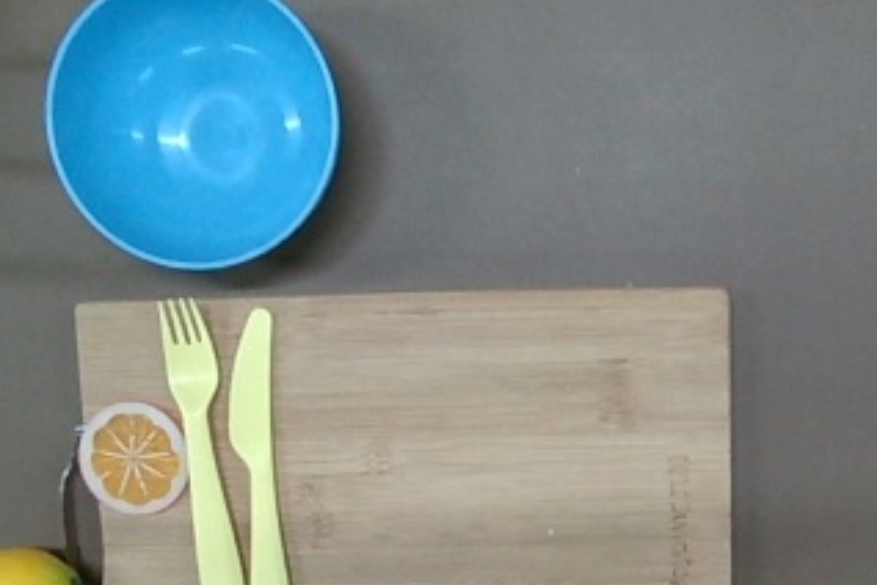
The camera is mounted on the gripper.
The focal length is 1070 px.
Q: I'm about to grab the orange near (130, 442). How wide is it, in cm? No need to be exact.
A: roughly 6 cm
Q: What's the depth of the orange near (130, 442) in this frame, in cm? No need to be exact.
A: roughly 54 cm
